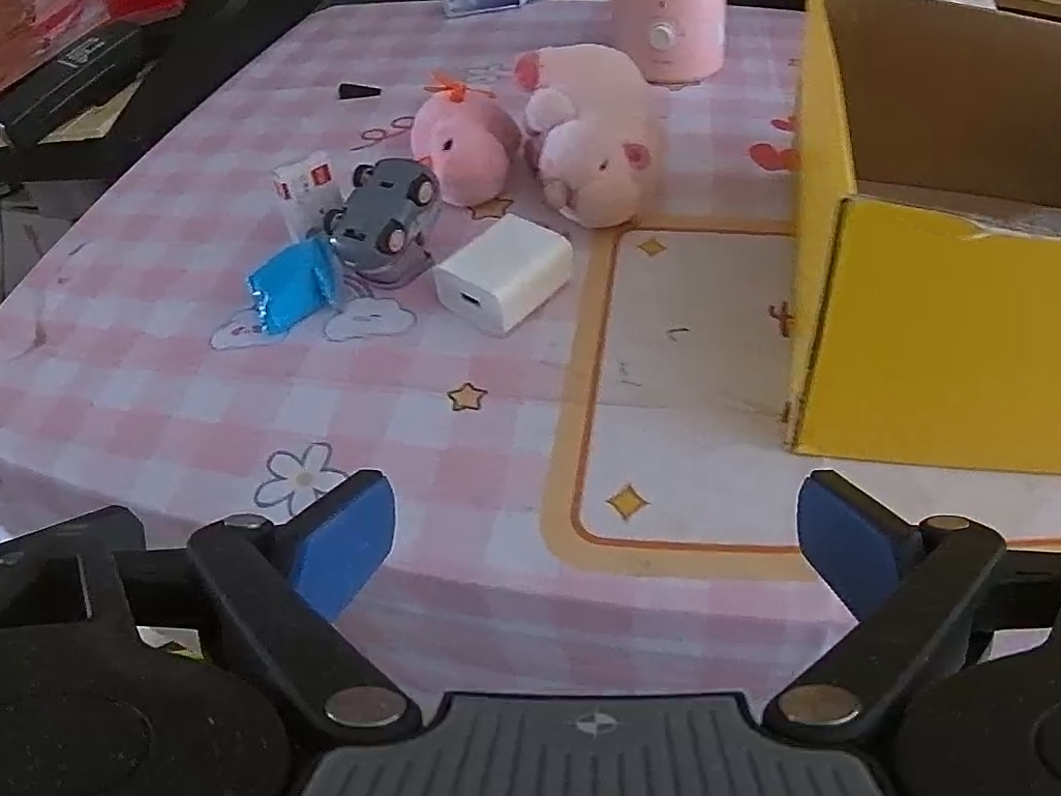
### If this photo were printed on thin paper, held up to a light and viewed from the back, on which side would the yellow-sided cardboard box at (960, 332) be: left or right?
left

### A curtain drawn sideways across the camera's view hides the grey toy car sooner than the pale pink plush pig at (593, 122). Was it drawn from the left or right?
left

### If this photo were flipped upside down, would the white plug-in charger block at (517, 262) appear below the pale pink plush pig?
no

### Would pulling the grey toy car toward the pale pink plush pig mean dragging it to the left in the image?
no

